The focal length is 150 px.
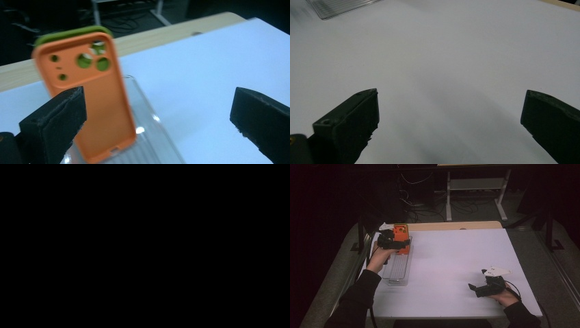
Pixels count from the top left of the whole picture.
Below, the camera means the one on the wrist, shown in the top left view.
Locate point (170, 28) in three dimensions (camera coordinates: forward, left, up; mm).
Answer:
(470, -81, 171)

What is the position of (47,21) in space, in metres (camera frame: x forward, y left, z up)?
(1.321, 0.869, 0.545)

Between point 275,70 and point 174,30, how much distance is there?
27.9cm

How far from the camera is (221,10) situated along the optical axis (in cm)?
136.1

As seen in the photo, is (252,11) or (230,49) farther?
(252,11)

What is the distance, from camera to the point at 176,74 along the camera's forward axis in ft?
1.036

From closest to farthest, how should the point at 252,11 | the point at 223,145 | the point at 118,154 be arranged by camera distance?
1. the point at 118,154
2. the point at 223,145
3. the point at 252,11

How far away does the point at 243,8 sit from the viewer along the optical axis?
3.646 feet

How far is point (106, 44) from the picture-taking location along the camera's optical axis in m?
0.165

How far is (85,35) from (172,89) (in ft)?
0.620

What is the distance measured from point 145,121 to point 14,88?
0.256 m

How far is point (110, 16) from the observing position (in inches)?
70.79

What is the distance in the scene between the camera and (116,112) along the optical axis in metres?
0.193

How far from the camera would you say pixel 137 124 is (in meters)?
0.239

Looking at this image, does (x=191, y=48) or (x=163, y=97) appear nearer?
(x=163, y=97)

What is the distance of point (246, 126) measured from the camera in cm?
7.7

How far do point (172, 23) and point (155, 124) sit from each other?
1.793 meters
